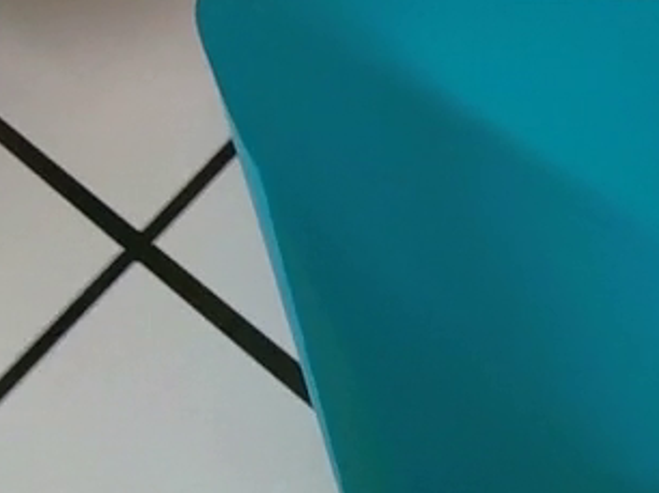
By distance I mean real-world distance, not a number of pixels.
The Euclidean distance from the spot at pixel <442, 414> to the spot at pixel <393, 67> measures 63 mm.
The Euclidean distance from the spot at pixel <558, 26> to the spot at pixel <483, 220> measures 39 mm.
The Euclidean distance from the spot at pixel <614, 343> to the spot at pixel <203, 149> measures 79 mm.
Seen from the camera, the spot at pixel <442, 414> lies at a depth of 117 mm.
